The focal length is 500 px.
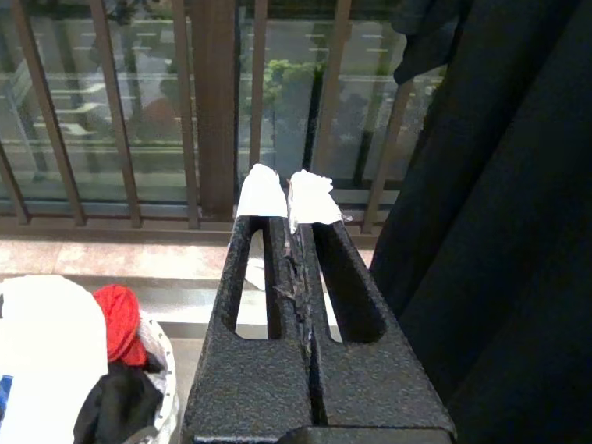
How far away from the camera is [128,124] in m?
0.948

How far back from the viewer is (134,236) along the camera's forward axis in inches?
43.78

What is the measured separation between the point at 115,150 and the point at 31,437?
1.762 feet

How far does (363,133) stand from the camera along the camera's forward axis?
3.242ft

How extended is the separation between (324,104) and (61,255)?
26.31 inches

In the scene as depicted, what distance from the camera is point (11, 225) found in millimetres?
1081

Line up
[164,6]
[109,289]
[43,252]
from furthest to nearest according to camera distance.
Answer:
[43,252], [109,289], [164,6]

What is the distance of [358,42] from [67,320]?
2.255ft

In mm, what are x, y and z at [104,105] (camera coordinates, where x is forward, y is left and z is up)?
(906, 356, 217)

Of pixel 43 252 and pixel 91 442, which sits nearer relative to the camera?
pixel 91 442

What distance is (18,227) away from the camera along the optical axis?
3.546 ft

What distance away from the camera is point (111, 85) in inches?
33.88

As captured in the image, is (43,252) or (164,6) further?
(43,252)

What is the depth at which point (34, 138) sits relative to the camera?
953mm

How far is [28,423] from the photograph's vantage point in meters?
0.775

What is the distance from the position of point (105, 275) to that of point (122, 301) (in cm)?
18.1

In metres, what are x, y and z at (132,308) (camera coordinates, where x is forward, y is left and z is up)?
(0.931, 0.308, -0.161)

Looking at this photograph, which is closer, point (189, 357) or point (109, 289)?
point (109, 289)

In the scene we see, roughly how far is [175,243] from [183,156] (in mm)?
234

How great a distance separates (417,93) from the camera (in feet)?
3.007

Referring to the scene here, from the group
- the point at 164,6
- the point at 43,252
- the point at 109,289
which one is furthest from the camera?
the point at 43,252

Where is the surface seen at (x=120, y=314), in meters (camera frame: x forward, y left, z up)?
(0.911, 0.323, -0.168)

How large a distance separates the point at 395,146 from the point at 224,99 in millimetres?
344
